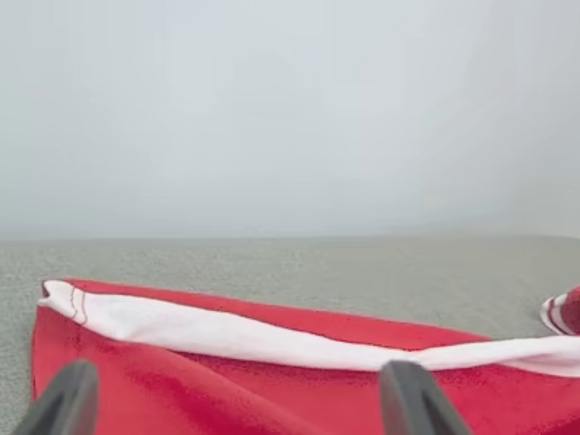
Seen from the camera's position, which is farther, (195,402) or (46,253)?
(46,253)

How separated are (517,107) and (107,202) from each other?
1.209ft

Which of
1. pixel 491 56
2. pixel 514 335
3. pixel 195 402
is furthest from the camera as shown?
pixel 491 56

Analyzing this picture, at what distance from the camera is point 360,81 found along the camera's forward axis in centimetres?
55.9

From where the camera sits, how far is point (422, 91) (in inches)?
23.41

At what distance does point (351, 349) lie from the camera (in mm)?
305

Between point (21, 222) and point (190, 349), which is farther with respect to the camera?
point (21, 222)

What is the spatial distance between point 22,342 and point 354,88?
1.160 ft

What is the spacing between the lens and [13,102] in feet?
1.416

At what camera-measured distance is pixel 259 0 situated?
0.486 metres

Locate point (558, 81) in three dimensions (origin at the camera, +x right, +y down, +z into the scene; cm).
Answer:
(23.3, -11.4, 65.9)

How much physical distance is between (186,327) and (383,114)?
347 millimetres

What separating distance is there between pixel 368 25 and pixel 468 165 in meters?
0.185

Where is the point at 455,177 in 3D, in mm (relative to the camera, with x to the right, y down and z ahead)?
(148, -33, 663)

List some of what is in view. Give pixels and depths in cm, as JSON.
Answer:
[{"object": "pale wall", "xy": [29, 24], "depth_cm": 41.5}]

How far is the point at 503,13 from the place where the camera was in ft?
1.947

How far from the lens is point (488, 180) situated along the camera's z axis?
2.248 feet

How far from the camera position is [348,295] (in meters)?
0.418
